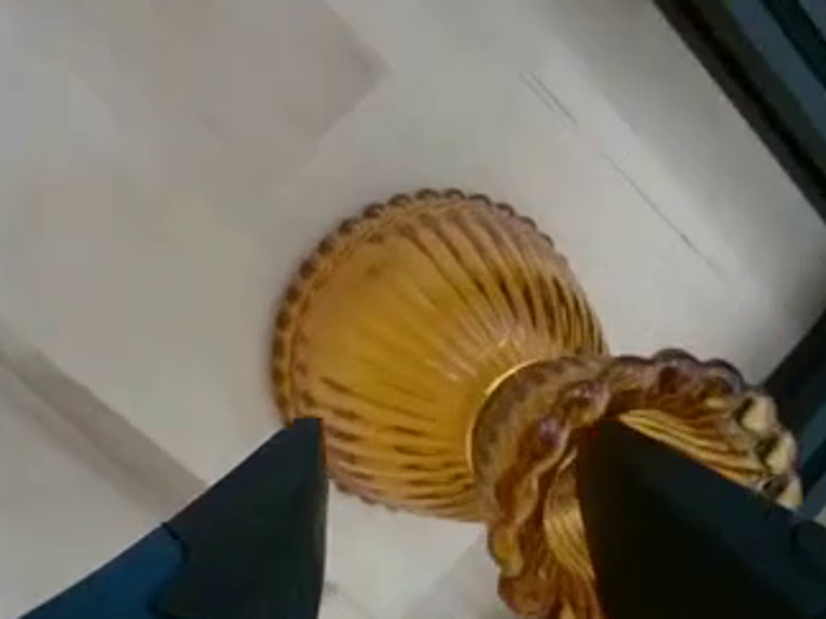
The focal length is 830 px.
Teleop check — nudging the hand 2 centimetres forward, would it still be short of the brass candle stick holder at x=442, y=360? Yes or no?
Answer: Yes
